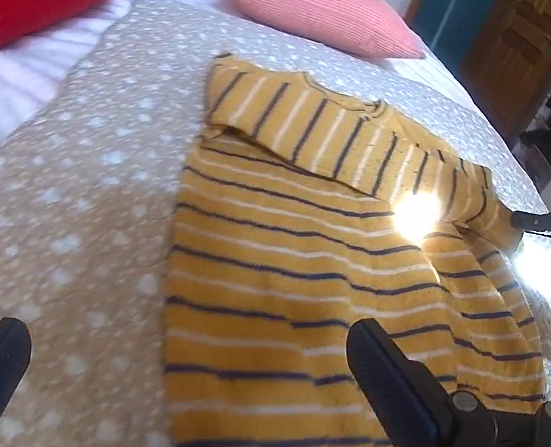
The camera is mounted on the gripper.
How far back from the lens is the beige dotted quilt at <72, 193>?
approx. 22.8 centimetres

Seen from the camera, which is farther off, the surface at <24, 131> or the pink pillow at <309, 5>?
the pink pillow at <309, 5>

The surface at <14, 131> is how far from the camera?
approx. 24.3 centimetres

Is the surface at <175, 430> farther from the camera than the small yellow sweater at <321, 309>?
nope

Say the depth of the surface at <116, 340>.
approx. 18.1 centimetres

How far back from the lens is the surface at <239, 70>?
approx. 38.0 centimetres

